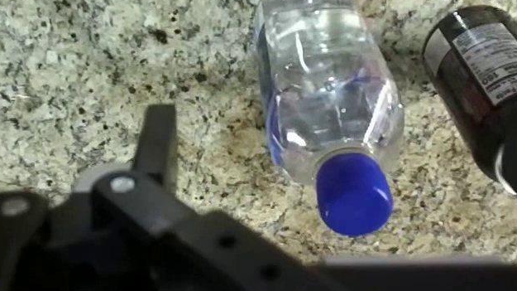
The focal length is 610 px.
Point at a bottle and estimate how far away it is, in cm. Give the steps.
Pixel: (330, 91)
Edge pixels: (264, 116), (399, 98)
Apparent size = √((399 − 264)² + (116 − 98)²) = 136 px
Real size ≈ 6.2 cm
Depth = focal length × real size ÷ apparent size = 610 × 6.2 ÷ 136 = 27.8 cm
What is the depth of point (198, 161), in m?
0.461
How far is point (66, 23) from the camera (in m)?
0.402
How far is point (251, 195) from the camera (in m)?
0.479
